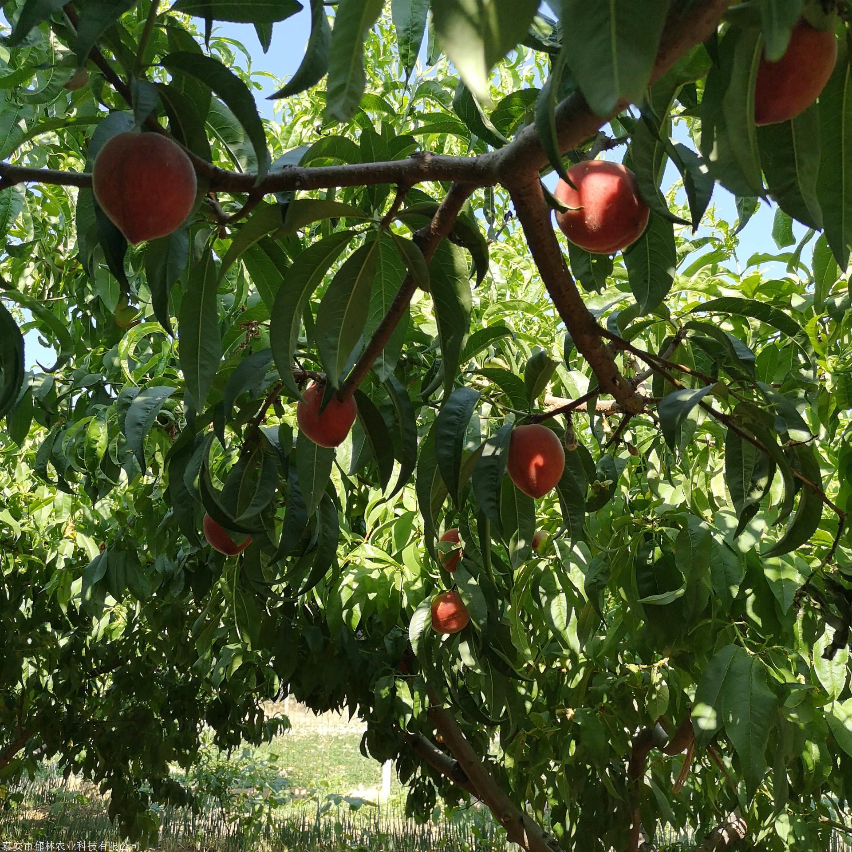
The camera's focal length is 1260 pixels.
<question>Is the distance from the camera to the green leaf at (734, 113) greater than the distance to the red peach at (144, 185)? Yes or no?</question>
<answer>no</answer>
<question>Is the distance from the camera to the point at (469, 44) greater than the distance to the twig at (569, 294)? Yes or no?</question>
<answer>no</answer>
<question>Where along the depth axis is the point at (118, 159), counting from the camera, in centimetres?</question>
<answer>~88.1 centimetres</answer>
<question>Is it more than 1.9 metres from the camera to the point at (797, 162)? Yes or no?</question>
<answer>no</answer>
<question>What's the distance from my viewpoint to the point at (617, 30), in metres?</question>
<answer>~0.624 metres</answer>
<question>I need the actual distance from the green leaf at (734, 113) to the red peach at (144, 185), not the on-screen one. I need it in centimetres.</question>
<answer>~39.9 centimetres</answer>
